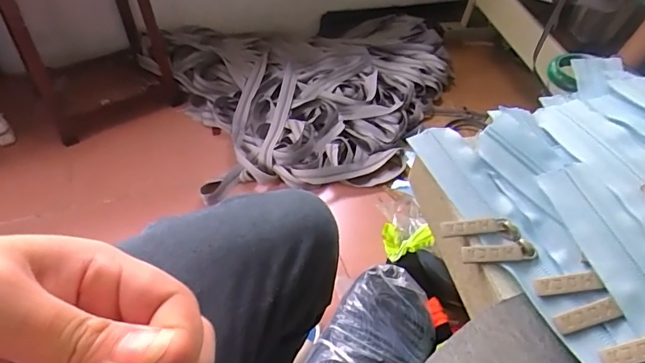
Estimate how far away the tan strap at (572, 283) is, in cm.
22.5
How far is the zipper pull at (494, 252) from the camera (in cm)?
24.4
